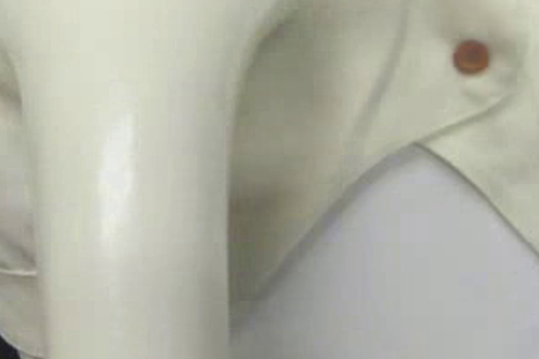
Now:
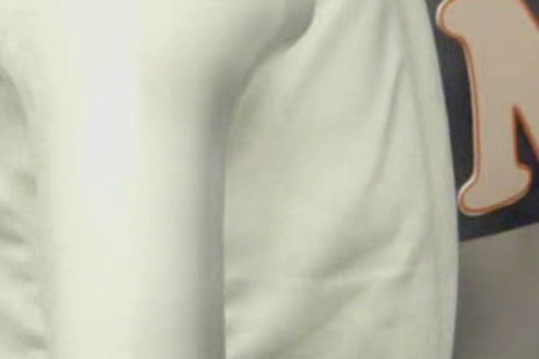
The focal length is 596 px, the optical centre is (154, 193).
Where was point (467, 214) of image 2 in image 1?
out of view
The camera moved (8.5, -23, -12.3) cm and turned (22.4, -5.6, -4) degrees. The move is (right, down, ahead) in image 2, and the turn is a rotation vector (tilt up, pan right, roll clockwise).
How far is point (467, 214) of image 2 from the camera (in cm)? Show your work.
Same point in image 1: out of view, so can't triangulate
Estimated depth ≈ 66.6 cm
